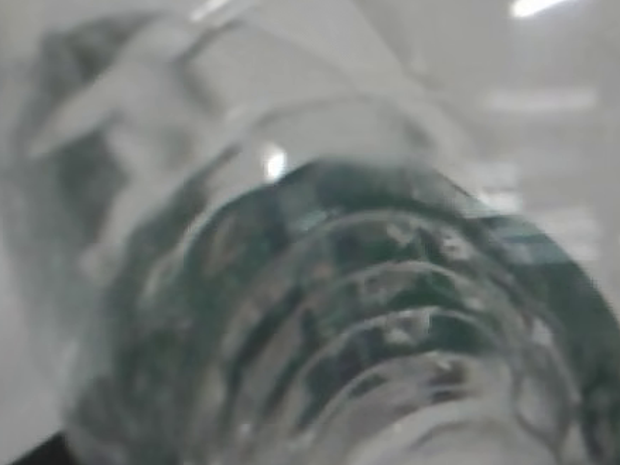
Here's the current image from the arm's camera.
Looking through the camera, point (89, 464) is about 8 centimetres away.
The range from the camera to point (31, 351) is 26 centimetres.
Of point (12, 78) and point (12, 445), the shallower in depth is point (12, 445).
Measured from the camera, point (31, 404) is 26 centimetres away.
